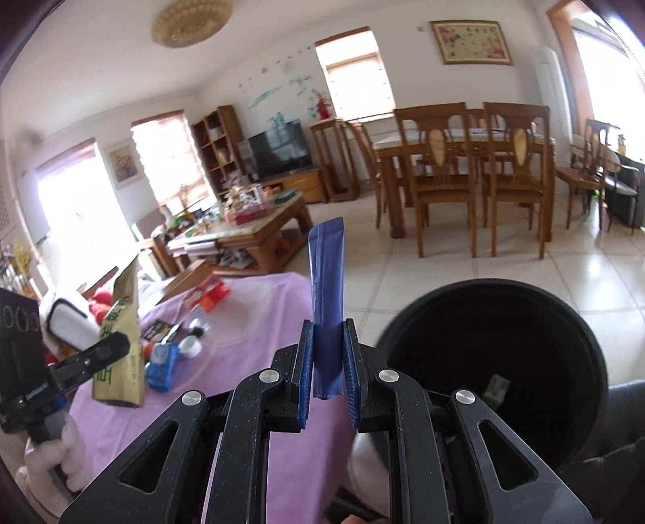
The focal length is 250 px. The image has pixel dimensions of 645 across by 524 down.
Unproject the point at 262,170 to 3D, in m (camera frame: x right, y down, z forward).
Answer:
(-0.984, -1.616, 3.727)

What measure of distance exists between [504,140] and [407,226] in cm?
122.0

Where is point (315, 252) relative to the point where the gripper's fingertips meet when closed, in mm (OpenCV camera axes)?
(-6, -47, 22)

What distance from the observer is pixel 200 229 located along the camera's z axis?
2.330 m

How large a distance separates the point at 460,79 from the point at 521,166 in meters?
2.119

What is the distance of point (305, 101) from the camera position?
10.121 feet

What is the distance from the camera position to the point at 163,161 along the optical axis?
3.225m

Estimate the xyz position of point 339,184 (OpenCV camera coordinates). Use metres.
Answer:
(0.226, -1.218, 3.393)

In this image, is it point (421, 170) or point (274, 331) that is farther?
point (421, 170)

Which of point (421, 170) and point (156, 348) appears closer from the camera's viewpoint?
point (156, 348)

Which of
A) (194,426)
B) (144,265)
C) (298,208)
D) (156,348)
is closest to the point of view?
(194,426)

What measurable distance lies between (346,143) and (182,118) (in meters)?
3.099

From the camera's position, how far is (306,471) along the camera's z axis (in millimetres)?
167

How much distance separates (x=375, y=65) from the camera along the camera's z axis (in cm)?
247.9

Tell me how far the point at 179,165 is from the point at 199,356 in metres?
4.343

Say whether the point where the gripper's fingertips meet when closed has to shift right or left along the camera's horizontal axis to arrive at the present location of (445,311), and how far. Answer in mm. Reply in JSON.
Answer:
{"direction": "right", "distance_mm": 162}

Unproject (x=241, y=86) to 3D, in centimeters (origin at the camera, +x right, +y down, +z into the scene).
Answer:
(-137.4, -309.8, 320.2)

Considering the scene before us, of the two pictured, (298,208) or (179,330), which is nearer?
(179,330)

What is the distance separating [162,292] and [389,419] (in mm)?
1248

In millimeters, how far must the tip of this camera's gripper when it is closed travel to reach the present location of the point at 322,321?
10

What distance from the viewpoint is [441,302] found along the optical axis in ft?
0.979

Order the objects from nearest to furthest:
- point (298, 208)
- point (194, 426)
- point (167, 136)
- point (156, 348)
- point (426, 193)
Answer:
point (194, 426)
point (156, 348)
point (426, 193)
point (298, 208)
point (167, 136)

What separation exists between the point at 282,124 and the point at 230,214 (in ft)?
6.287

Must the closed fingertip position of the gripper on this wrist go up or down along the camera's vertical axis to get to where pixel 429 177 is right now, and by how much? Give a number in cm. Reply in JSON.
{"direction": "up", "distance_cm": 66.0}

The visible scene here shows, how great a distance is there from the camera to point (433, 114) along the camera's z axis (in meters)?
1.092

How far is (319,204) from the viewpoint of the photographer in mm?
3372

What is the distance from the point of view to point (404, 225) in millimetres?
2174
